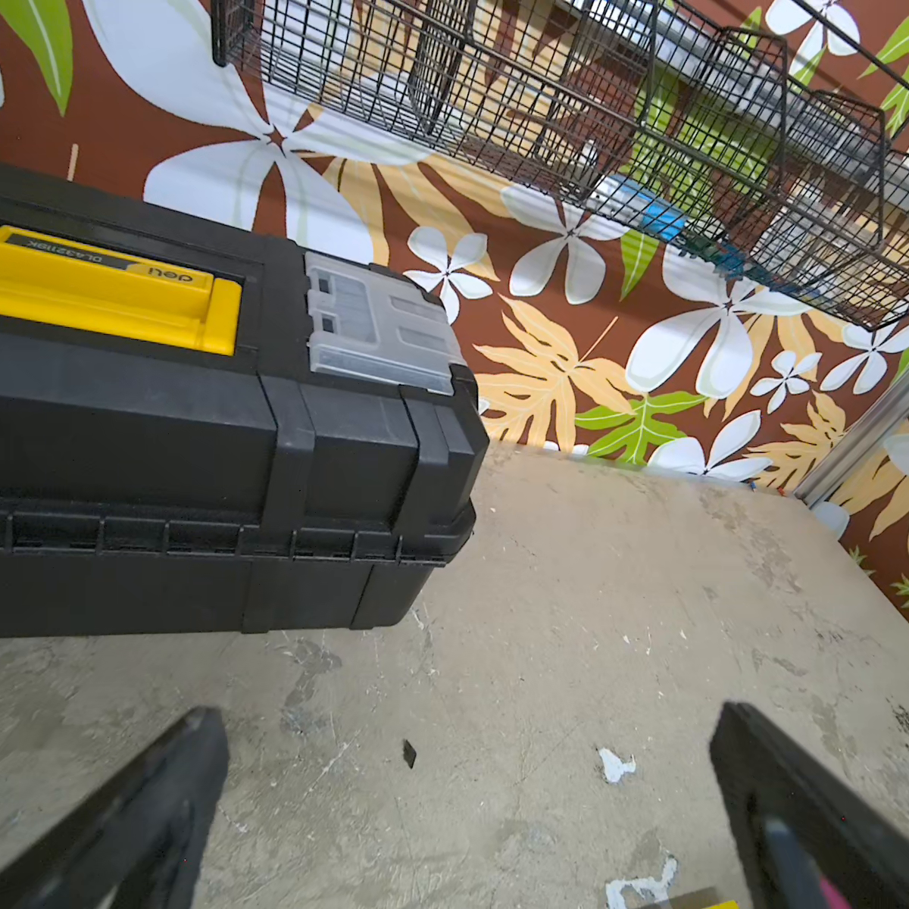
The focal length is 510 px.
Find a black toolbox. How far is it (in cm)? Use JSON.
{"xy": [15, 478], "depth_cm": 21.3}
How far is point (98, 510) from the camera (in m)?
0.229
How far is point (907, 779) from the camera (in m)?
0.459
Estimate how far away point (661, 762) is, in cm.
37.8
